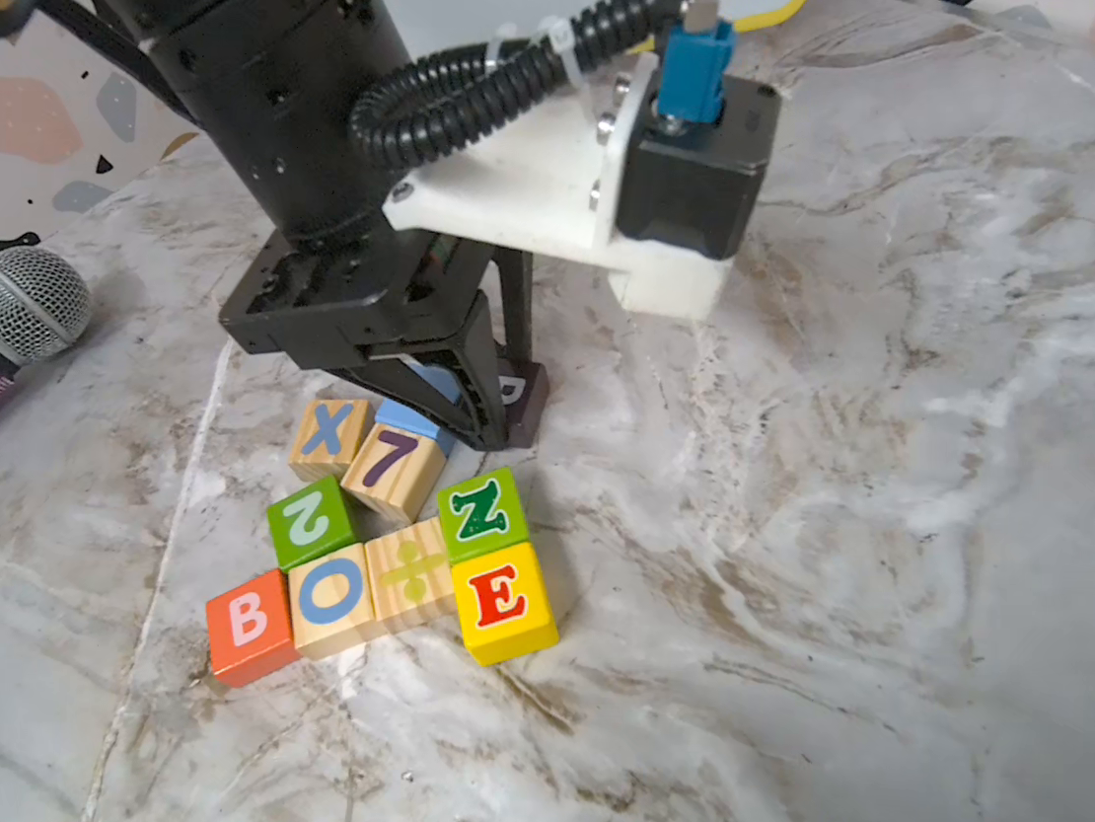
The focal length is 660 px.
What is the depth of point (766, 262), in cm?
28.3
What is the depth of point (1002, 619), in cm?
19.7
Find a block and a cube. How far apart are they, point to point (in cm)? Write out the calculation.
Block: pixel (503, 606), depth ~ 21.2 cm
Cube: pixel (332, 602), depth ~ 23.1 cm
Gap in the image plane ~ 6.0 cm
Depth gap = 23.1 - 21.2 = 1.9 cm
Straight-line distance = sqrt(gap in the image plane**2 + depth gap**2) = sqrt(6.0**2 + 1.9**2) = 6.3 cm
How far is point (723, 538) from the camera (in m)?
0.228
